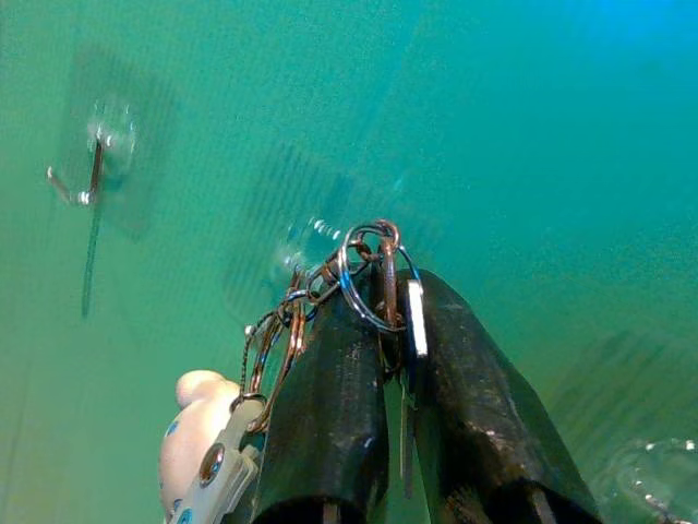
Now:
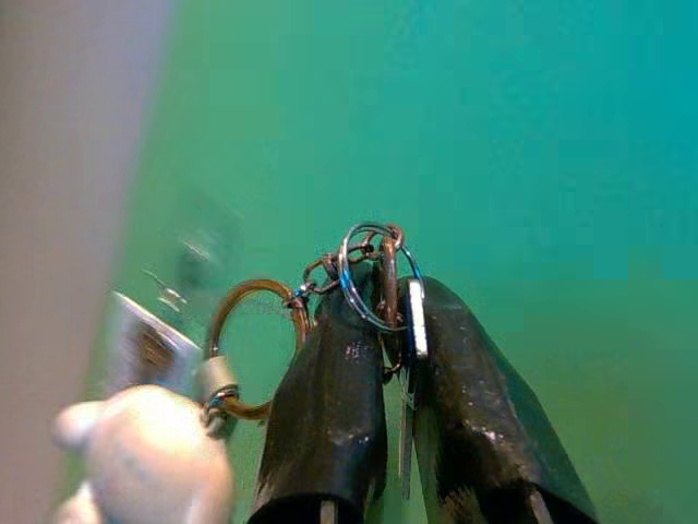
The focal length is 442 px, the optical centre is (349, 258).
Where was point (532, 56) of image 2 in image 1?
out of view
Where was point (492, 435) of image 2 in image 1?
on the gripper
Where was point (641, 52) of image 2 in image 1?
out of view
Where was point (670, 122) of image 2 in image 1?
out of view
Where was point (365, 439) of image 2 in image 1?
on the gripper
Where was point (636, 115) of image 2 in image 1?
out of view
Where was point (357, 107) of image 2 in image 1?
out of view
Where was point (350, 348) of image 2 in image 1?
on the gripper
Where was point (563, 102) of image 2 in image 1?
out of view
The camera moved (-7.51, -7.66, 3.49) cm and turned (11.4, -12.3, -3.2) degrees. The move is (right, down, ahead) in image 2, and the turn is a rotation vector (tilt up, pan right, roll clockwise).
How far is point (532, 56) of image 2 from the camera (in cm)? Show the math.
Same point in image 1: out of view, so can't triangulate
Depth ≈ 11.2 cm
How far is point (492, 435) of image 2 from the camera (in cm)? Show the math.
Same point in image 1: it moves with the camera, so can't triangulate
Depth ≈ 6.0 cm
